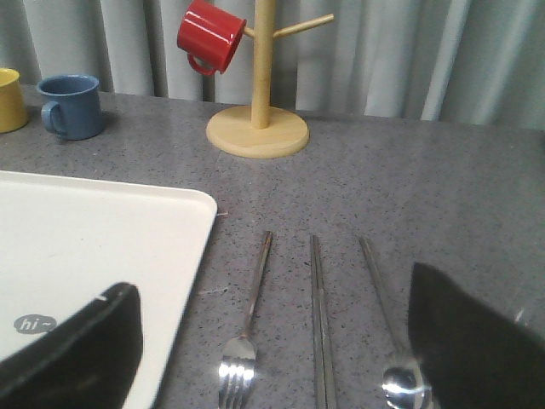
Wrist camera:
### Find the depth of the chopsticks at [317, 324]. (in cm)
33.9

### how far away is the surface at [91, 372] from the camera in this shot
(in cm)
8.8

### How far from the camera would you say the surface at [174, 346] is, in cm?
32.0

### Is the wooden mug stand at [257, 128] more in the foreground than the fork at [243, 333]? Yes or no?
No.

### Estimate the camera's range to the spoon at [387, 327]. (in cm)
34.4

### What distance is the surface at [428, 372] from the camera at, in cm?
10.7

